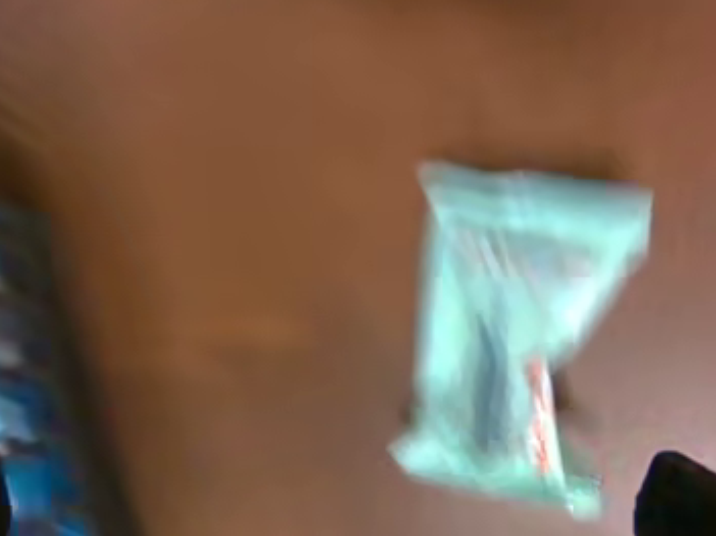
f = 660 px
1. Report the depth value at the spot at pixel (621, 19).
27.8 centimetres
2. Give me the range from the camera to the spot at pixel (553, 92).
28.8 centimetres
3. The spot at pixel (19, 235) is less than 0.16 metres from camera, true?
No
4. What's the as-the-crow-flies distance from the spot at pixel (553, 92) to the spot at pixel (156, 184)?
20.5 centimetres
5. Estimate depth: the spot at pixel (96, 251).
36.5 centimetres
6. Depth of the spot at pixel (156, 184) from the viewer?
35.1 centimetres
